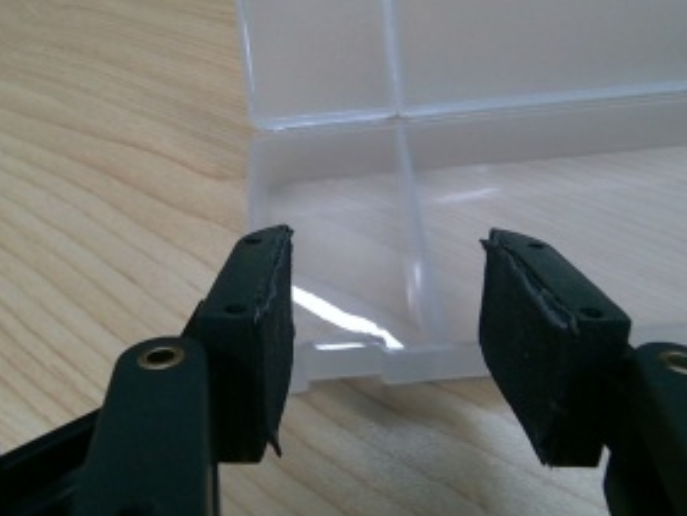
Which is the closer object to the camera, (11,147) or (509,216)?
(509,216)

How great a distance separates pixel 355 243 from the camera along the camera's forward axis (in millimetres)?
148

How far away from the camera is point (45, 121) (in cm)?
19.1

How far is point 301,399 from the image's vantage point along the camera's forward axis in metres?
0.121

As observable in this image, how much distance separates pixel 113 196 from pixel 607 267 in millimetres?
148

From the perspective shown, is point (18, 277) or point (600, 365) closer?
point (600, 365)

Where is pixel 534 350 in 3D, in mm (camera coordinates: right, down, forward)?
(29, 14, 81)

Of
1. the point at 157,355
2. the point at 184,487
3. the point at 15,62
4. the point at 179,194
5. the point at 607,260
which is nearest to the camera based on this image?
the point at 184,487

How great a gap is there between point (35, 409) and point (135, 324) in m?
0.030

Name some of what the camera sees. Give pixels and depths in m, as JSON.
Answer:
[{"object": "box", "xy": [563, 206], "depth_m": 0.156}]

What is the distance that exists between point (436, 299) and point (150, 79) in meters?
0.141

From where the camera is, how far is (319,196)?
163 mm

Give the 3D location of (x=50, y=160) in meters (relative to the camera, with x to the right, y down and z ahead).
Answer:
(-0.100, -0.033, 0.180)

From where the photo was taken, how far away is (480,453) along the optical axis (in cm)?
11.8

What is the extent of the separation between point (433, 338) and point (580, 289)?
50mm

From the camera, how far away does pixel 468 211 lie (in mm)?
157

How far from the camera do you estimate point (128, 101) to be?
19.5cm

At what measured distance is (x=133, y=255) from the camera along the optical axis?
0.508ft
